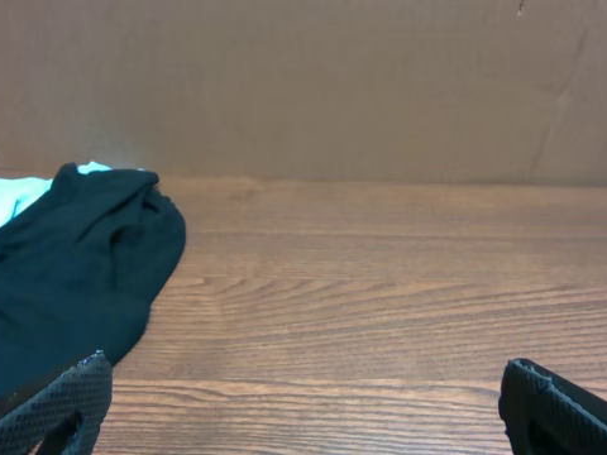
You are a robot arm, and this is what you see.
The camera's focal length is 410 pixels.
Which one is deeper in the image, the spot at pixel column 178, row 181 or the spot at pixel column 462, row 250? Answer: the spot at pixel column 178, row 181
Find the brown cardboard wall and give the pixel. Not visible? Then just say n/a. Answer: column 307, row 87
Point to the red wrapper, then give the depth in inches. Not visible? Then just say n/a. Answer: n/a
